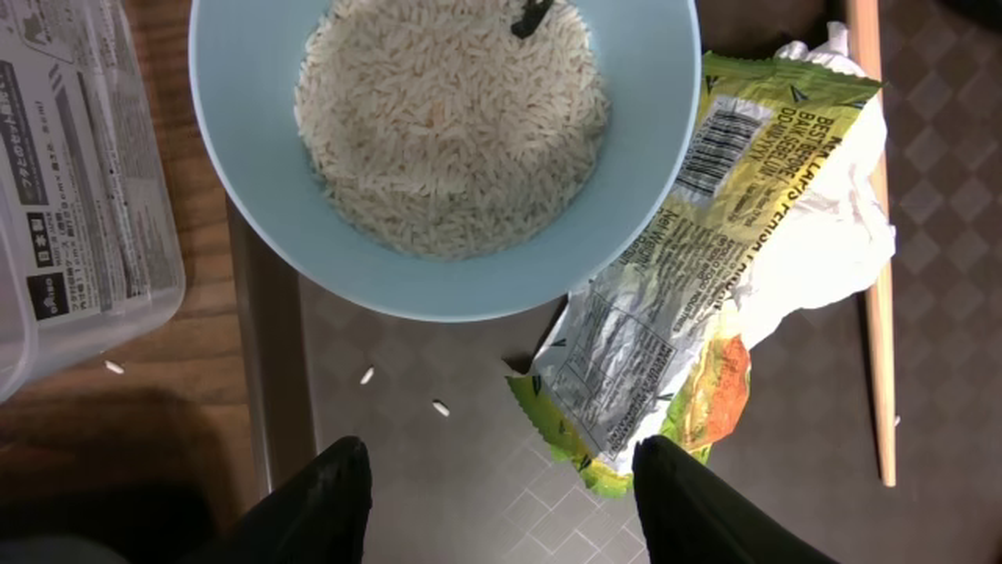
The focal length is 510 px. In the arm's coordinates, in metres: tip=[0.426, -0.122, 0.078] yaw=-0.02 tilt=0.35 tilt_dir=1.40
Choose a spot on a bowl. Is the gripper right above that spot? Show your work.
Bowl: pixel (248, 33)
Where the gripper would land: (488, 353)
Offset right in the picture ≈ -0.063 m
Offset up in the picture ≈ 0.092 m
Picture right, in the arm's axes = (cos(yaw), sin(yaw)) = (cos(-0.02), sin(-0.02)) = (1.000, -0.020)
Picture up, in the arm's axes = (-sin(yaw), cos(yaw)) = (0.020, 1.000)
Move = offset right × picture right + offset up × picture up = -0.063 × (1.000, -0.020) + 0.092 × (0.020, 1.000) = (-0.061, 0.093) m
Goal = tip + move = (0.426, -0.122) + (-0.061, 0.093) = (0.365, -0.029) m
Distance to move = √((-0.061)² + 0.093²) = 0.111 m
Lined up (within 0.02 m)? 0.111 ≥ 0.02, so no
